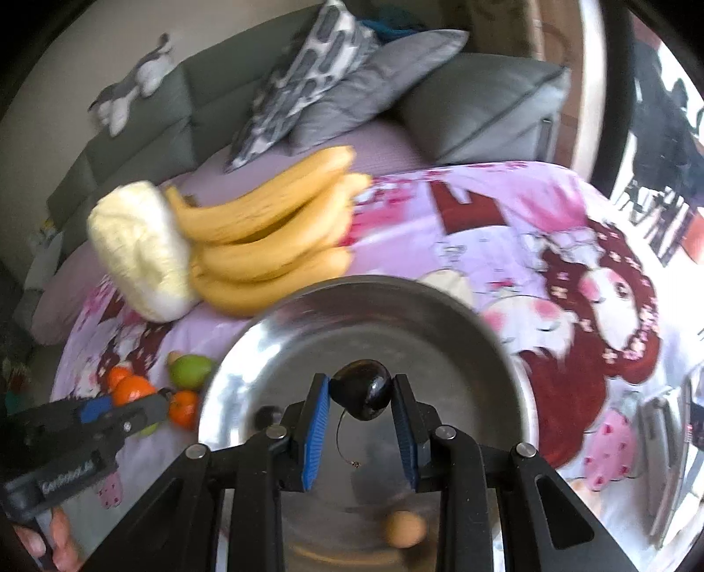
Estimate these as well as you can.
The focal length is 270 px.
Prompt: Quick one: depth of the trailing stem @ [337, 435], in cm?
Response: 18.3 centimeters.

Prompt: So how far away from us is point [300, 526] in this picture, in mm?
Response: 145 millimeters.

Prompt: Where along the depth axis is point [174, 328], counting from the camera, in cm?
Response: 28.4 centimeters.

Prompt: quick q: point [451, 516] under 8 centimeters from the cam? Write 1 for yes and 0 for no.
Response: 1

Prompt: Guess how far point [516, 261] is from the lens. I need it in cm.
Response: 23.1 centimeters.

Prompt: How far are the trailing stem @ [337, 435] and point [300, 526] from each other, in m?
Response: 0.079 meters.

